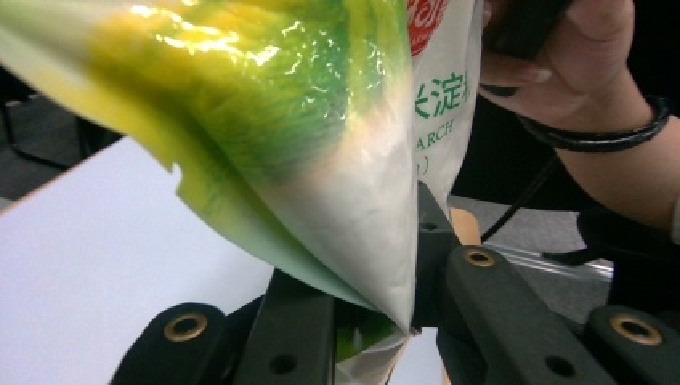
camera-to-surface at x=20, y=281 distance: 329 mm
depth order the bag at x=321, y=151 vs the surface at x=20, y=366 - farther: the surface at x=20, y=366
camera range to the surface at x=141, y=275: 347 mm
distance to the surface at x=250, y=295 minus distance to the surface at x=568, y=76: 142 mm
